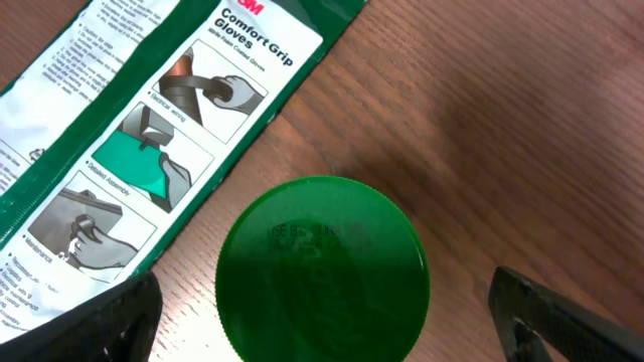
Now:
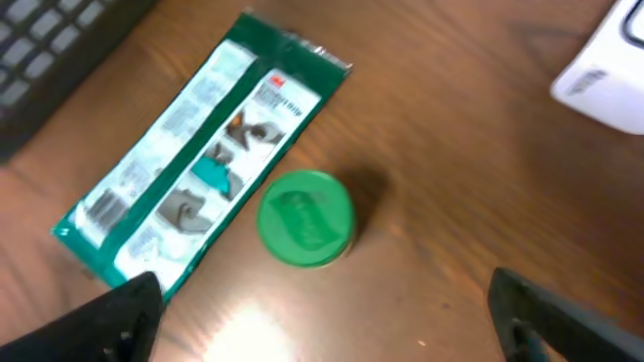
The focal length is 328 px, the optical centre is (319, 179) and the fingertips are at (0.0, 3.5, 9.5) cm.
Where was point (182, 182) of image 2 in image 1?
[78, 178]
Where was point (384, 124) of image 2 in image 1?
[426, 85]
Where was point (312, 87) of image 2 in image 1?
[310, 19]
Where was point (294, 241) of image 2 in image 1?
[300, 337]
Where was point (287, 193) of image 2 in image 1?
[285, 226]
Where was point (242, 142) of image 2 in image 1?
[189, 107]
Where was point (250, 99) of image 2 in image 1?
[203, 32]
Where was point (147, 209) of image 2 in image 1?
[13, 223]
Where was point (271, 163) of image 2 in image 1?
[241, 145]
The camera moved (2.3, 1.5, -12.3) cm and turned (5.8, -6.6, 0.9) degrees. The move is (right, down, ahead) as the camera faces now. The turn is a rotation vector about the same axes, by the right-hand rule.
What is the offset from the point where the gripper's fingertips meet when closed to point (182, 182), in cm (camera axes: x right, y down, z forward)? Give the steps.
Same point in image 1: (78, 178)
Lens distortion: small
Corrected for the turn = (78, 178) rotated by (-5.8, 6.6, -0.9) degrees = (131, 213)
Shift in x = 131 - 182 = -51 px
Pixels from centre = 131 - 319 = -188 px
Depth = (focal length * move right - pixels from centre * move ahead) / shift = (328 * 2.3 - (-188) * (-12.3)) / (-51) = (754.4 - 2312.4) / (-51) = -1558 / (-51) = 30.5 cm
Right of the camera = (x - centre x) * depth / focal length = (182 - 319) * 30.5 / 328 = -12.7 cm
Down from the camera = (y - centre y) * depth / focal length = (182 - 179) * 30.5 / 328 = 0.3 cm
From the fingertips = (right, down, depth) - fingertips = (-12.7, 0.3, 30.5) - (0.0, 3.5, 9.5) = (-12.7, -3.2, 21.0) cm
Would closing now pinch that exact spot? no
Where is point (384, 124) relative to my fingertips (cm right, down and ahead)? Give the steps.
Same point in image 1: (426, 85)
Lens distortion: small
Corrected for the turn = (426, 85) rotated by (-5.8, 6.6, -0.9) degrees = (465, 115)
Shift in x = 465 - 384 = 81 px
Pixels from centre = 465 - 319 = 146 px
Depth = (focal length * move right - pixels from centre * move ahead) / shift = (328 * 2.3 - 146 * (-12.3)) / 81 = (754.4 - (-1795.8)) / 81 = 2550.2 / 81 = 31.5 cm
Right of the camera = (x - centre x) * depth / focal length = (384 - 319) * 31.5 / 328 = 6.2 cm
Down from the camera = (y - centre y) * depth / focal length = (124 - 179) * 31.5 / 328 = -5.3 cm
From the fingertips = (right, down, depth) - fingertips = (6.2, -5.3, 31.5) - (0.0, 3.5, 9.5) = (6.2, -8.8, 22.0) cm
Would closing now pinch that exact spot? no
